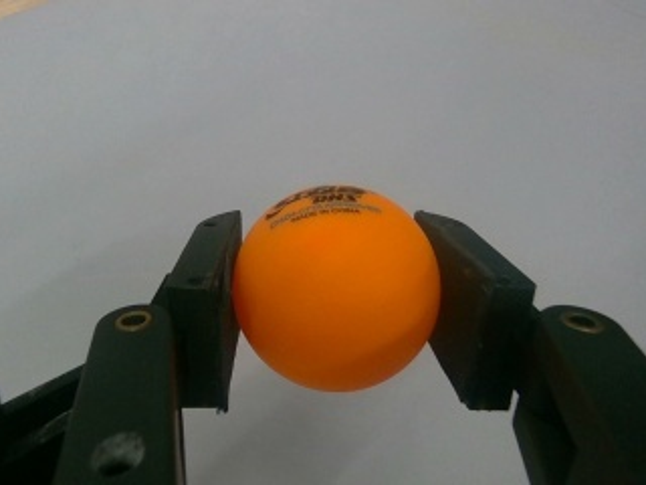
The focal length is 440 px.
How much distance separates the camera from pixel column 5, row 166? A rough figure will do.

Close to 16 cm.

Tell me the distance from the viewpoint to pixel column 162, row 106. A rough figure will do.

20 cm.

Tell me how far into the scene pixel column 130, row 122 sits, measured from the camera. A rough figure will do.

Roughly 19 cm.

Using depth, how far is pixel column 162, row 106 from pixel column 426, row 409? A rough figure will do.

About 17 cm, straight-line.

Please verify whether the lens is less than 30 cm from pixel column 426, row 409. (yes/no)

yes

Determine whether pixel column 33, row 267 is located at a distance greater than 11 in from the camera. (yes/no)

no

